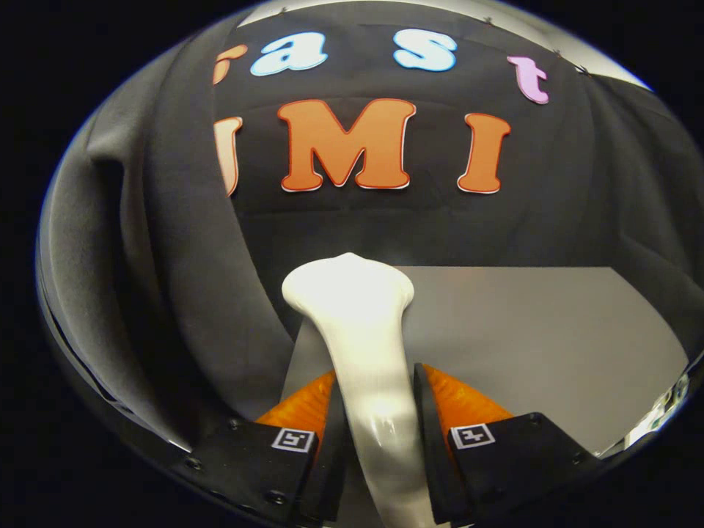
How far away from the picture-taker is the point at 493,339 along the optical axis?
177 millimetres

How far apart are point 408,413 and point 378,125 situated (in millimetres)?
716

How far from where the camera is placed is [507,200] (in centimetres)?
68.7

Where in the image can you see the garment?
(158, 243)

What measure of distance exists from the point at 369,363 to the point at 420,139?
697mm

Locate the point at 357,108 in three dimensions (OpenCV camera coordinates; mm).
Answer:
(-3, -500, 540)

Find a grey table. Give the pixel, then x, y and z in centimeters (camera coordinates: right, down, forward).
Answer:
(532,329), at (17.5, 7.3, 17.8)

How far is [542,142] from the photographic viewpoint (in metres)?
0.539

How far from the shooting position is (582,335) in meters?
0.151

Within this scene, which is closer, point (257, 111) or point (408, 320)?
point (408, 320)

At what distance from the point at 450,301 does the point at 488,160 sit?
0.661 metres

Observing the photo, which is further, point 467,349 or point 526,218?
point 526,218

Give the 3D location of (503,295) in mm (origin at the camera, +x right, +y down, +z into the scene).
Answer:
(172, 40, 233)

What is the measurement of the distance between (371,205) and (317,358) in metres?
0.628

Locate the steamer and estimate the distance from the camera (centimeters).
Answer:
(364, 345), 13.0 centimeters

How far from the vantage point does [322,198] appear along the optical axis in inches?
27.76

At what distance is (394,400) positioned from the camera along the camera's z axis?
0.098m

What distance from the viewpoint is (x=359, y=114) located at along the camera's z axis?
0.551 meters

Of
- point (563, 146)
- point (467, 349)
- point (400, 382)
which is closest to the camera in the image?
point (400, 382)

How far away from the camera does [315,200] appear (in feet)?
2.329
